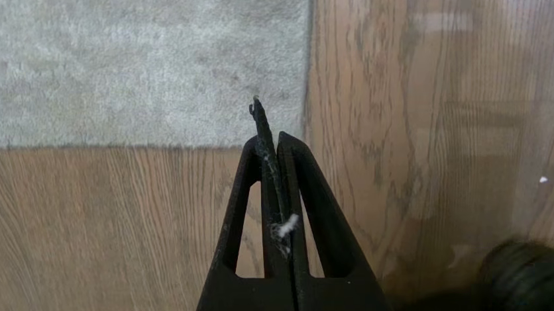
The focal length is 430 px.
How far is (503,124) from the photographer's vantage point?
0.50 m

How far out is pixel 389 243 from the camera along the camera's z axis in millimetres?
556

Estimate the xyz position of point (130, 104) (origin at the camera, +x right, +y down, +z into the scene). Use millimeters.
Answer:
(-159, -56, 457)

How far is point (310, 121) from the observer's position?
0.49 m

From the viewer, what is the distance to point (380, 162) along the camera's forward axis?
0.51 metres

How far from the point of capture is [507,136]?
1.664ft

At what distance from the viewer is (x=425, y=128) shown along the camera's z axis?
49.9cm

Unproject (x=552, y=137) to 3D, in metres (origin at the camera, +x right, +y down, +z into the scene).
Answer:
(0.306, -0.020, 0.510)

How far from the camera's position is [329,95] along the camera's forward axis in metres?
0.48

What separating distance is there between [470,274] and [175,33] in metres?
0.47

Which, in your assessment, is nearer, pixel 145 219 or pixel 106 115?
pixel 106 115

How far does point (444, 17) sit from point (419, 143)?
0.446ft

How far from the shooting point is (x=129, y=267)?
1.819ft

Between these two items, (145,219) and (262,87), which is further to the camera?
(145,219)

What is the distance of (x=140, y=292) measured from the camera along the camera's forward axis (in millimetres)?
570

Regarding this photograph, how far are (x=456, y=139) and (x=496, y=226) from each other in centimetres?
13.5

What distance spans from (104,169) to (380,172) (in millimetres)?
327

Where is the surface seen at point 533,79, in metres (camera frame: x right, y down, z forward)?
(0.270, -0.081, 0.483)

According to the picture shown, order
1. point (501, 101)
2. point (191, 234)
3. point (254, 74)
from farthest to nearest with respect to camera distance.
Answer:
point (191, 234) → point (501, 101) → point (254, 74)

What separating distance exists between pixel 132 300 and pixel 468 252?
0.45m

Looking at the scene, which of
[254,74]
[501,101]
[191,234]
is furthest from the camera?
[191,234]

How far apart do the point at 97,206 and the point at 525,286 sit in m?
0.51

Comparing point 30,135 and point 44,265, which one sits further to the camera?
point 44,265
